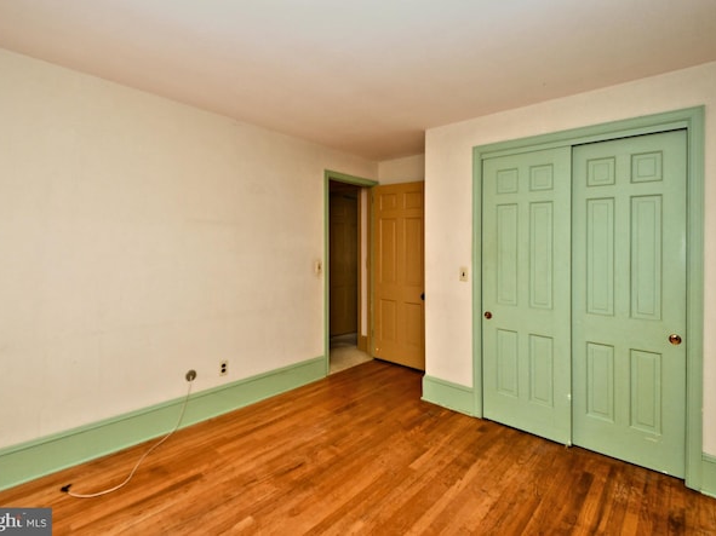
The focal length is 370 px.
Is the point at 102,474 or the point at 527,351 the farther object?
the point at 527,351

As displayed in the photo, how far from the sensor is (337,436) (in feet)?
9.10

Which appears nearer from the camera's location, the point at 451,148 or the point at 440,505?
the point at 440,505

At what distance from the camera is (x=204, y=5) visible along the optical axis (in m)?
1.65

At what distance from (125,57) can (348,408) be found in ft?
9.78

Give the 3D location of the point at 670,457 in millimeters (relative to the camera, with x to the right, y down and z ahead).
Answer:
(1949, 1188, 2337)

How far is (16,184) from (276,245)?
1893mm

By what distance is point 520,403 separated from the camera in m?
2.93

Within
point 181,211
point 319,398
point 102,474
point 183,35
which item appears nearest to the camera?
point 183,35

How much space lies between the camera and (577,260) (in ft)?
8.82

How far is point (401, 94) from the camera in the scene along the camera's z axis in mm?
2621

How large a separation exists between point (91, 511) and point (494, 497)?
2.20 metres

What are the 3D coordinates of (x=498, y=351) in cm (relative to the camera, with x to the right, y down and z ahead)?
(115, 69, 305)

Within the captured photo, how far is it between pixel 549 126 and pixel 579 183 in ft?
1.55

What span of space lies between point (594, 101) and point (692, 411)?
6.75 ft

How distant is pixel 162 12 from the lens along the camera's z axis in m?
1.70

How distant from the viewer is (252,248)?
335cm

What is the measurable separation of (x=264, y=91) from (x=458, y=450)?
285cm

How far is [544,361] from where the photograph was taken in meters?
2.82

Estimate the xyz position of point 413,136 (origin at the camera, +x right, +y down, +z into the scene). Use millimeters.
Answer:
(537, -1276, 3583)

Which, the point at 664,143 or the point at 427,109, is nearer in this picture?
the point at 664,143

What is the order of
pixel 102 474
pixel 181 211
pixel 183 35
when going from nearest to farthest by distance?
pixel 183 35
pixel 102 474
pixel 181 211

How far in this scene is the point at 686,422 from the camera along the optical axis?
7.46 ft
